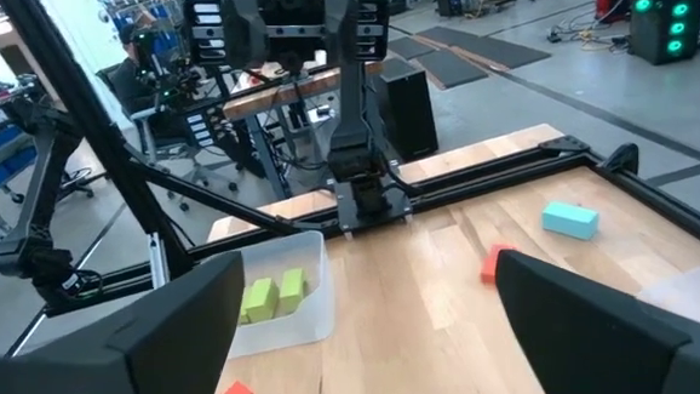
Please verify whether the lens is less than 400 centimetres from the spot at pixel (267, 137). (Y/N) Y
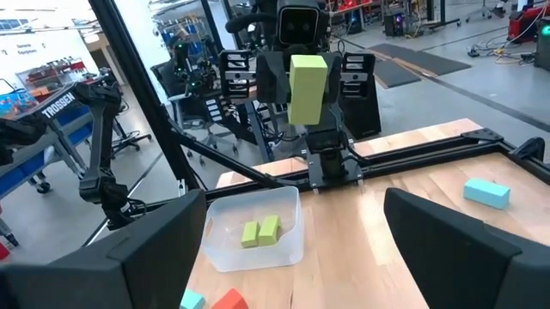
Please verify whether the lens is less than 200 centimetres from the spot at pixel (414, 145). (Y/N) Y
